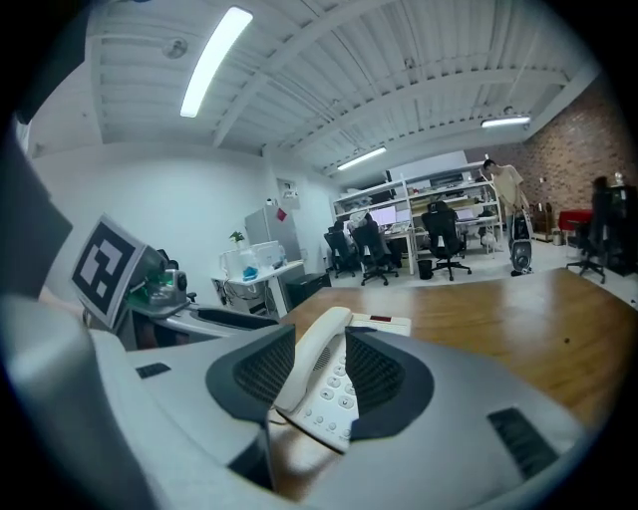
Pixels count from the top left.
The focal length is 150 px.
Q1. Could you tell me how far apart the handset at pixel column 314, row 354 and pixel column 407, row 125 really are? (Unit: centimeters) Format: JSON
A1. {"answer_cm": 382.3}

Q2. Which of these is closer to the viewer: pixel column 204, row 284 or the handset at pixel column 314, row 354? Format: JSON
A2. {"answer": "handset at pixel column 314, row 354"}

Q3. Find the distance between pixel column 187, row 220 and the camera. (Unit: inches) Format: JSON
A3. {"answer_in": 59.7}

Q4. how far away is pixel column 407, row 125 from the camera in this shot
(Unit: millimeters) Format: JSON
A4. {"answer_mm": 2221}

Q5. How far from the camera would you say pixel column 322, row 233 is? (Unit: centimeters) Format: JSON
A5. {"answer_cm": 355.1}

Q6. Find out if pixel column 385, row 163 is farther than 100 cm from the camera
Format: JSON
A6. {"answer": true}

